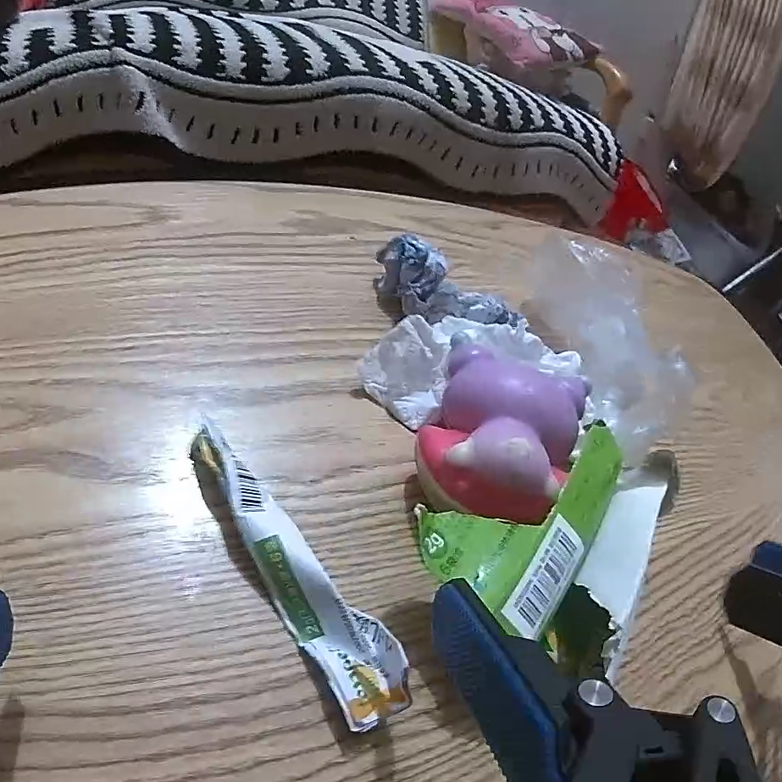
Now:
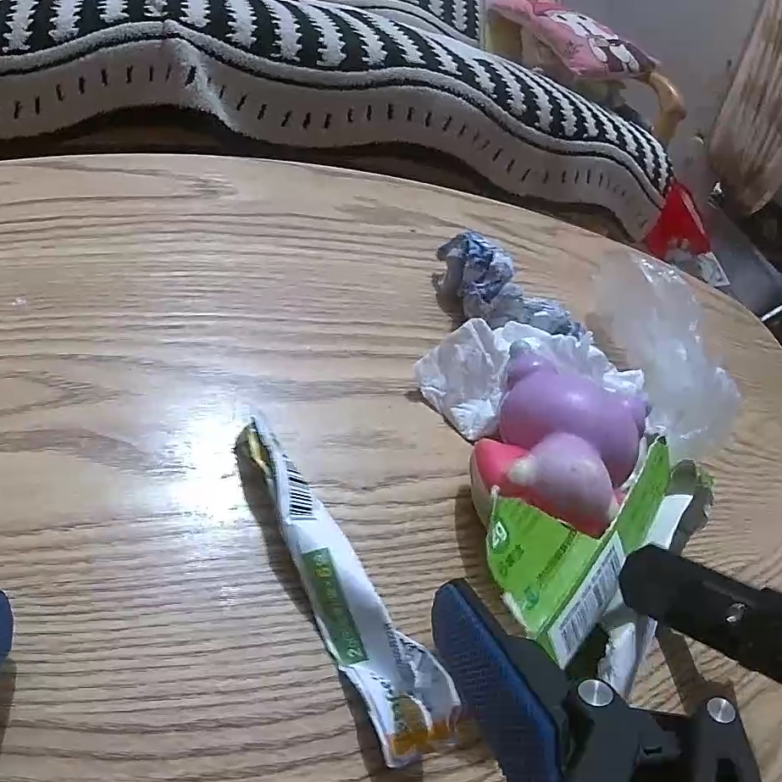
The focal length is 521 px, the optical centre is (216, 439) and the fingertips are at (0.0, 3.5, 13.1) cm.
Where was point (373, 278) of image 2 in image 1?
[316, 286]
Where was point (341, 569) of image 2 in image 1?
[291, 553]
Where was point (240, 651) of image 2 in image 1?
[206, 635]
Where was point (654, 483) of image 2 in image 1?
[600, 459]
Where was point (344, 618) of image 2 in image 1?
[299, 598]
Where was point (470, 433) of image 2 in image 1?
[414, 423]
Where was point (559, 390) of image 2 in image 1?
[497, 376]
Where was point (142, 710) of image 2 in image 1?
[123, 693]
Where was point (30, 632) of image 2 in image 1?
[16, 630]
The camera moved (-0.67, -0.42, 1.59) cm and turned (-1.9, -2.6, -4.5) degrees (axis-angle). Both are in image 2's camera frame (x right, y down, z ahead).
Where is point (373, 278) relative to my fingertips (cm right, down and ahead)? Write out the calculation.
Same point in image 1: (316, 286)
Lens distortion: too large to triangulate
Depth ≈ 22.7 cm
Right of the camera ≈ 7.3 cm
Down from the camera ≈ -7.5 cm
Offset = (right, down, depth) − fingertips = (7.3, -7.5, 22.7) − (0.0, 3.5, 13.1) = (7.3, -11.0, 9.6) cm
If I closed now, would that point be between the fingertips? no
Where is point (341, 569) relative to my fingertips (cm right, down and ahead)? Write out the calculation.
Same point in image 1: (291, 553)
Lens distortion: too large to triangulate
Depth ≈ 13.0 cm
Right of the camera ≈ 3.3 cm
Down from the camera ≈ 3.4 cm
Offset = (right, down, depth) − fingertips = (3.3, 3.4, 13.0) − (0.0, 3.5, 13.1) = (3.3, -0.1, -0.1) cm
If I closed now, would that point be between the fingertips? maybe
